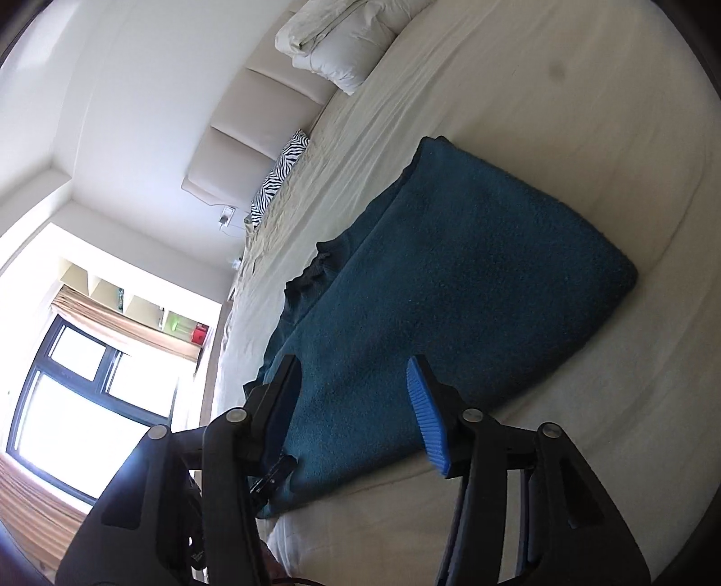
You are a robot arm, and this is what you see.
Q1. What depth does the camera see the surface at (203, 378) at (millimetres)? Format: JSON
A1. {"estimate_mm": 1662}

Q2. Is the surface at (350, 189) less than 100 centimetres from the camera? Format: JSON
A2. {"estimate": true}

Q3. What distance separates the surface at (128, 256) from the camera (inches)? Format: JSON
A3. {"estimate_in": 67.1}

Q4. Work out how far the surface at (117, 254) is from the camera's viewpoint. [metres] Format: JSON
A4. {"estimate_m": 1.641}

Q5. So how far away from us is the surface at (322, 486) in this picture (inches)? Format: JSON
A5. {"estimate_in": 8.0}

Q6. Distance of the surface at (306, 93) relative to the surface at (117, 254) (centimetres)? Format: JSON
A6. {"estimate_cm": 187.8}

